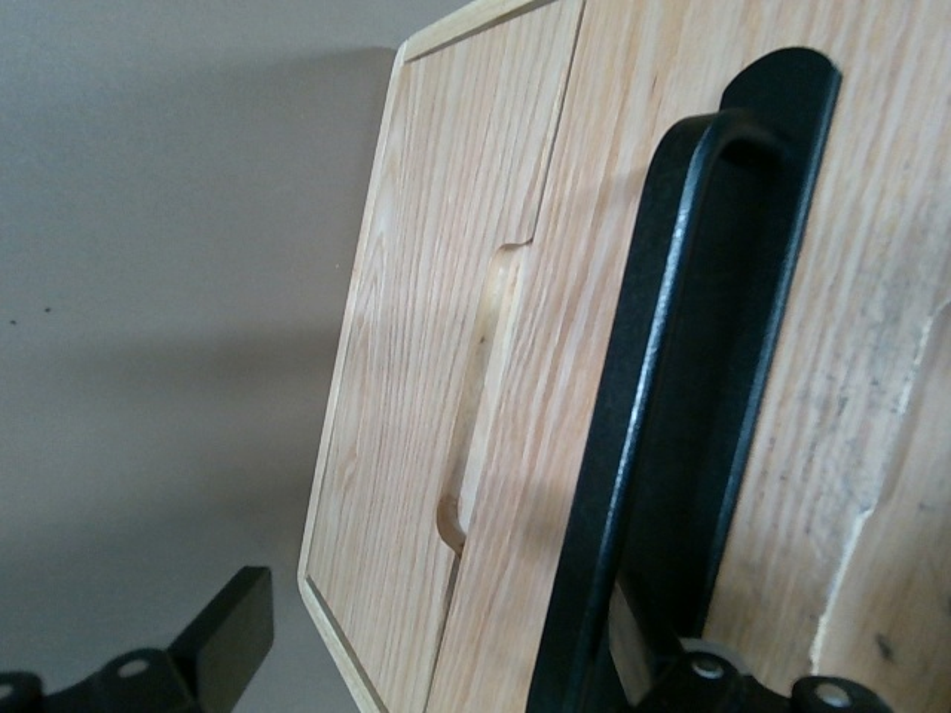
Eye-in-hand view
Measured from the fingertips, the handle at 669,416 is 0.07 m away.
